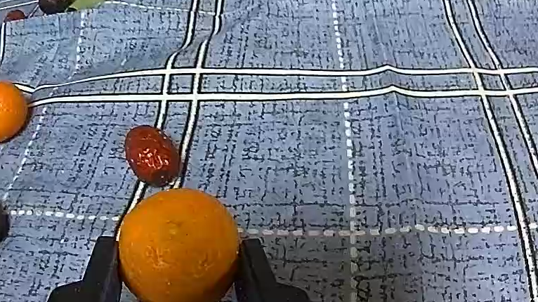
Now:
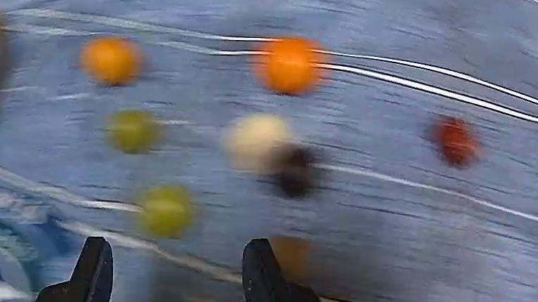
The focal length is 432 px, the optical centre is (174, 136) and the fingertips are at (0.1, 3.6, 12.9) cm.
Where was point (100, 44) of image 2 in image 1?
out of view
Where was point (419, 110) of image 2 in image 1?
[120, 126]
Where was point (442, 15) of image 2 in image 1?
[185, 6]
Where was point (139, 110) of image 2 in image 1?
out of view
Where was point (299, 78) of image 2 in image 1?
out of view
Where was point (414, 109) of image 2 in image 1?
[115, 127]
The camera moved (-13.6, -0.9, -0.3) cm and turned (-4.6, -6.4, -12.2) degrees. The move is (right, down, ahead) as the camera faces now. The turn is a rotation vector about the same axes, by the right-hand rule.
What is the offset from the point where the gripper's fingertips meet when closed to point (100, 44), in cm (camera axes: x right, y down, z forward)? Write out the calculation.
In image 1: out of view, so can't triangulate
Depth by eye ≈ 26.6 cm
Right of the camera ≈ -4.7 cm
Down from the camera ≈ -5.8 cm
Offset = (right, down, depth) - fingertips = (-4.7, -5.8, 26.6) - (0.1, 3.6, 12.9) = (-4.8, -9.4, 13.7) cm
Is that point where the fingertips would close? no
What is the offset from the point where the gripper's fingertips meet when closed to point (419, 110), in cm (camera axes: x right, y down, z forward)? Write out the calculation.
In image 1: (120, 126)
Lens distortion: too large to triangulate
Depth by eye ≈ 21.3 cm
Right of the camera ≈ 13.7 cm
Down from the camera ≈ -1.5 cm
Offset = (right, down, depth) - fingertips = (13.7, -1.5, 21.3) - (0.1, 3.6, 12.9) = (13.6, -5.1, 8.4) cm
Is that point where the fingertips would close? no
